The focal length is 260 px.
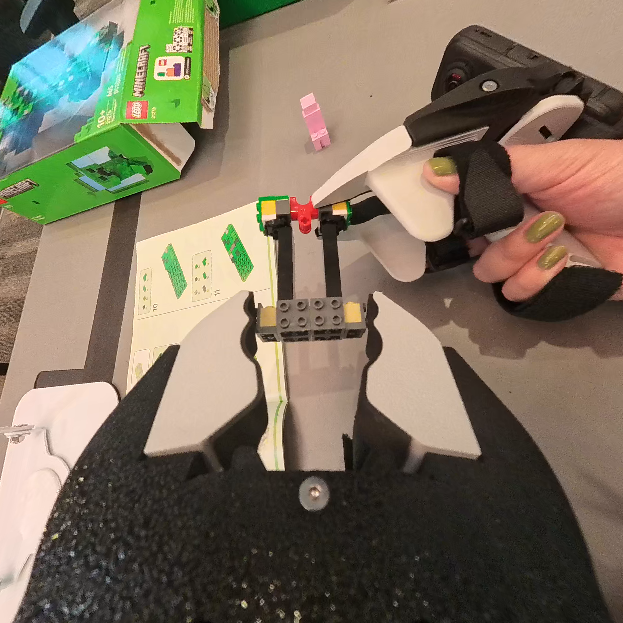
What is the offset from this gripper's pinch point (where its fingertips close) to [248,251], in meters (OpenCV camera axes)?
(-0.063, -0.051, 0.118)

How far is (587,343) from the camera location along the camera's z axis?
16.6 cm

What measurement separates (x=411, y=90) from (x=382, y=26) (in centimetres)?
9.8

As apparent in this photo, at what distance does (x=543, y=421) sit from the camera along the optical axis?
16.4 centimetres

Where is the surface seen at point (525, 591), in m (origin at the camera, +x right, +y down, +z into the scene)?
(0.032, 0.042, 0.039)

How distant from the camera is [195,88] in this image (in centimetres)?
25.8

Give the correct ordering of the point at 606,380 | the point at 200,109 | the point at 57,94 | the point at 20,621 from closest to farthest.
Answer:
the point at 20,621 → the point at 606,380 → the point at 200,109 → the point at 57,94

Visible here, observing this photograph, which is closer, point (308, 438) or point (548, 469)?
point (548, 469)

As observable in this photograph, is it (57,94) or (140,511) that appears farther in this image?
(57,94)

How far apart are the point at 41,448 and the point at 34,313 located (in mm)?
181

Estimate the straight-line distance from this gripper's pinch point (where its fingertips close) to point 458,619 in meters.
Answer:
0.12

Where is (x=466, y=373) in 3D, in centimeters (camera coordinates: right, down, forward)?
(4.8, 1.9, 8.1)

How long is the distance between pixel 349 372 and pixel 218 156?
0.29 meters

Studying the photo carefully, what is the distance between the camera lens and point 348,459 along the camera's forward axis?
193mm

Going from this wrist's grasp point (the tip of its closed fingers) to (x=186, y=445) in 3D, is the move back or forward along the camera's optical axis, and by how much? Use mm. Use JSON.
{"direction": "back", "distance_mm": 83}

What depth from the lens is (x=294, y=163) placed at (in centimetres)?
27.3

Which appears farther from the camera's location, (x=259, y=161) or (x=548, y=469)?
(x=259, y=161)

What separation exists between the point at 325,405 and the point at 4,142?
0.49 m

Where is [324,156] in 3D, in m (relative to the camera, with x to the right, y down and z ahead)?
(0.014, -0.156, 0.262)

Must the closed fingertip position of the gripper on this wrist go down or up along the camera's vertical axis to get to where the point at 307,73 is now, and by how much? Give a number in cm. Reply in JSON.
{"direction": "up", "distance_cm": 25.9}

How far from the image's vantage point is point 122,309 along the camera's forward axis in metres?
0.30

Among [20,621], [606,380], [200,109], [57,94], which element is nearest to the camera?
[20,621]

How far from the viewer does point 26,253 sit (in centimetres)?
163.0

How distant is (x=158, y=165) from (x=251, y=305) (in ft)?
0.93

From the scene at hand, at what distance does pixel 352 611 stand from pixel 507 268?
6.10 inches

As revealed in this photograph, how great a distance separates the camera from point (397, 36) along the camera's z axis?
26.7cm

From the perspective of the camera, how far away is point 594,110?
14.1 cm
